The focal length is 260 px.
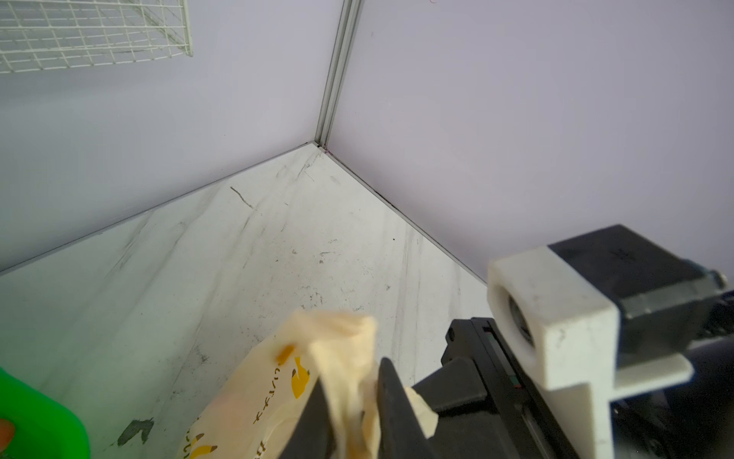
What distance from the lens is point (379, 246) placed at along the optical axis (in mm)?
594

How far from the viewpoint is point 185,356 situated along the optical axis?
355 millimetres

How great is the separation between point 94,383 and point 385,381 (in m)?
0.423

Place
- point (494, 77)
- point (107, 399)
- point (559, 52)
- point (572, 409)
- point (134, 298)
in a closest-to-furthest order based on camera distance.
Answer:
point (572, 409) < point (107, 399) < point (134, 298) < point (559, 52) < point (494, 77)

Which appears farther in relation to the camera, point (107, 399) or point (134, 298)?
point (134, 298)

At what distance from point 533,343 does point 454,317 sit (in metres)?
0.509

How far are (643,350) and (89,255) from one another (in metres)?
0.583

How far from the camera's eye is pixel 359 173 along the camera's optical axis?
776 millimetres

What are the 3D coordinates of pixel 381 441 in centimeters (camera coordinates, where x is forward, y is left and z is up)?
(6.8, -0.6, -5.3)

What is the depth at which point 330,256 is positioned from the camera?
0.533 m

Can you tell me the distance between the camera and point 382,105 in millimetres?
637

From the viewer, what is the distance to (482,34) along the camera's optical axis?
1.537 feet

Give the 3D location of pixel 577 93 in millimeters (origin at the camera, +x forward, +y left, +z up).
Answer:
(433, -365, 209)

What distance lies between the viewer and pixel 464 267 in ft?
2.126

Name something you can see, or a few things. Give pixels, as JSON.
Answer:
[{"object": "bunched handle", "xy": [338, 330]}]

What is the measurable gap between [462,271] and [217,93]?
62.4cm

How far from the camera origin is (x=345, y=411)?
0.232 ft

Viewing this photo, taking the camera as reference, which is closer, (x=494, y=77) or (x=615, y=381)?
(x=615, y=381)
